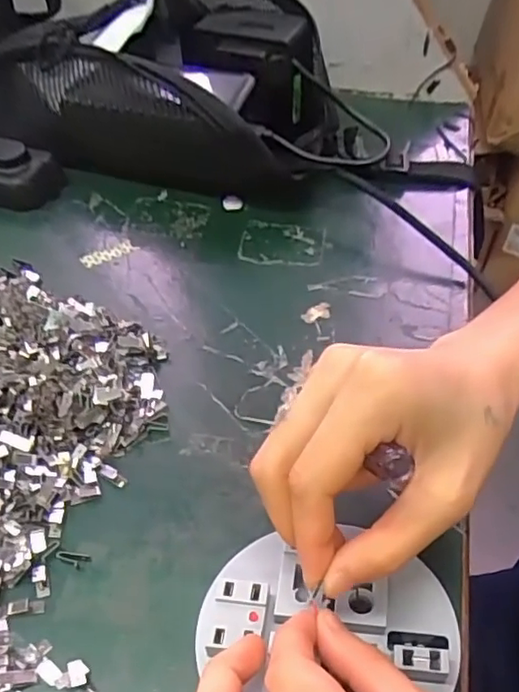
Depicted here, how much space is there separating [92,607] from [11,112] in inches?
15.32

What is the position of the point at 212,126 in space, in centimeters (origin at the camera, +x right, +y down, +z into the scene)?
(-2.7, -12.8, 44.1)

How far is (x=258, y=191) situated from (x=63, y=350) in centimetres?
19.4

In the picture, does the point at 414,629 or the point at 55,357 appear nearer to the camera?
the point at 414,629

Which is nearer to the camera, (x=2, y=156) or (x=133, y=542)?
(x=133, y=542)

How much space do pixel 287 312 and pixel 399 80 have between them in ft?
0.966

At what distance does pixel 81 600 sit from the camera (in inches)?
9.57

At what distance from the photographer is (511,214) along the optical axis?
148.9 centimetres

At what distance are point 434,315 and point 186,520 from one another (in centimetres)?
20.1

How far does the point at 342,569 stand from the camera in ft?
0.646

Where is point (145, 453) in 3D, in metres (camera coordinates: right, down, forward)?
(-0.057, 0.058, 0.305)

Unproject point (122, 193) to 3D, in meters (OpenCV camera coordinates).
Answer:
(-0.096, -0.098, 0.490)

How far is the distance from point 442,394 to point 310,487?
0.056 m

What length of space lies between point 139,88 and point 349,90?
20.5cm

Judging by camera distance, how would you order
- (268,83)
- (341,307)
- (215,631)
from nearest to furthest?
1. (215,631)
2. (341,307)
3. (268,83)

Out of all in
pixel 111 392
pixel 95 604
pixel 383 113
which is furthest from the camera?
pixel 383 113

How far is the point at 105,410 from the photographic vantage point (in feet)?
1.037

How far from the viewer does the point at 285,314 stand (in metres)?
0.381

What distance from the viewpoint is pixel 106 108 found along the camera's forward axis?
474 millimetres

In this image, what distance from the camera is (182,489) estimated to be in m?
0.287

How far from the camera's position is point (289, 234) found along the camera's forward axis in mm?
445

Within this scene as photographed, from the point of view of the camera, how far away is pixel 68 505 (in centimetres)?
28.1

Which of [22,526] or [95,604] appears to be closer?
[95,604]
